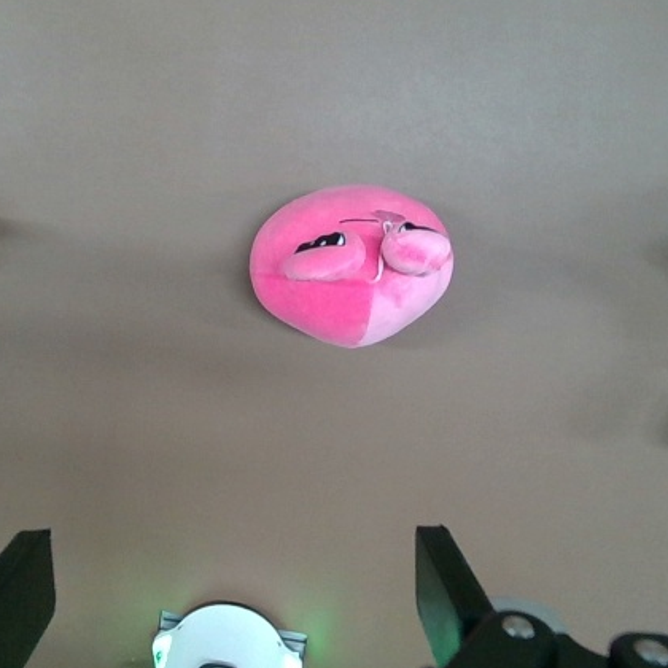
Prompt: Please check if the fingers are aligned to the pink toy seen at 352,261 within 5 centimeters.
Response: Nope

Prompt: How far past the fingertips, in the pointing direction, is the pink toy seen at 352,261 (cm)?
Response: About 31.5 centimeters

